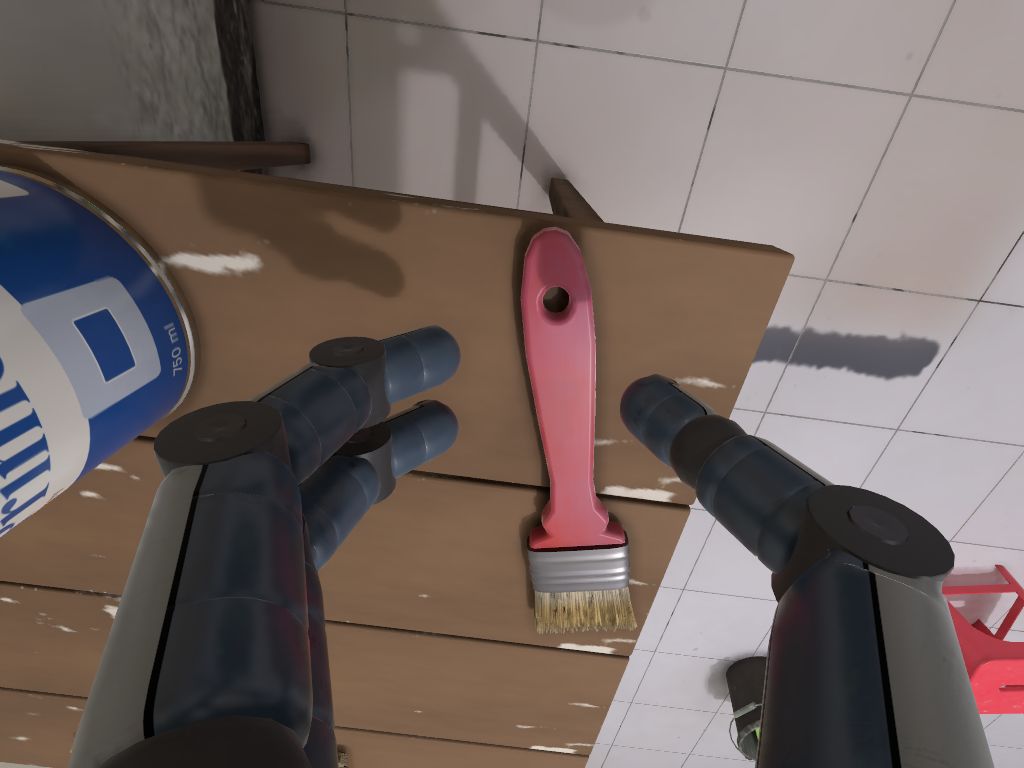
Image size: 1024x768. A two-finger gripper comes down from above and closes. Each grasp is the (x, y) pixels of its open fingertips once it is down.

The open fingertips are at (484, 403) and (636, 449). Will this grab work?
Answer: Yes

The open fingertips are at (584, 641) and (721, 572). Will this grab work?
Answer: No

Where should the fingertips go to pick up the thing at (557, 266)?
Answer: [[523, 472], [616, 465]]

